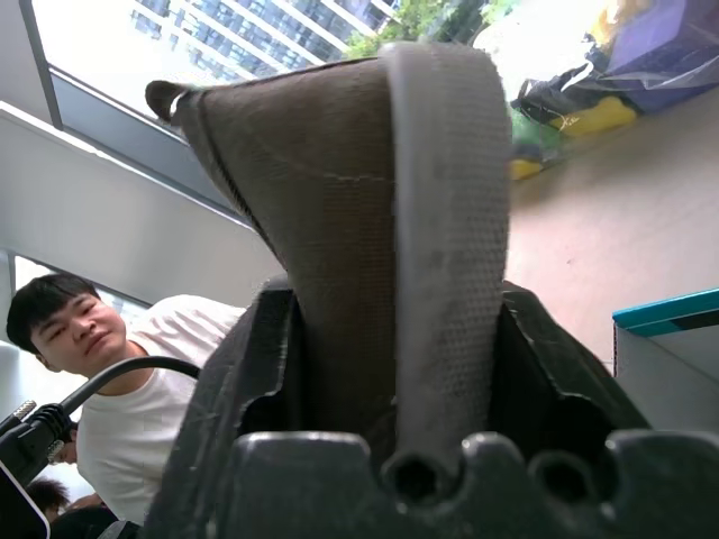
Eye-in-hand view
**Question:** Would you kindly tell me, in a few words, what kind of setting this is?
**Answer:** Indoors, in a room with windows

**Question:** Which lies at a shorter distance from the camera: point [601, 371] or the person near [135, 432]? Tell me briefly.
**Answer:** Point [601, 371], I think.

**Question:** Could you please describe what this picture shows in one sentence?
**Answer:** A black gripper holds a brown shoe with a pale sole close to the camera, while a young man in a white T-shirt looks on from the left.

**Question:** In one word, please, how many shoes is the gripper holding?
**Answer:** One

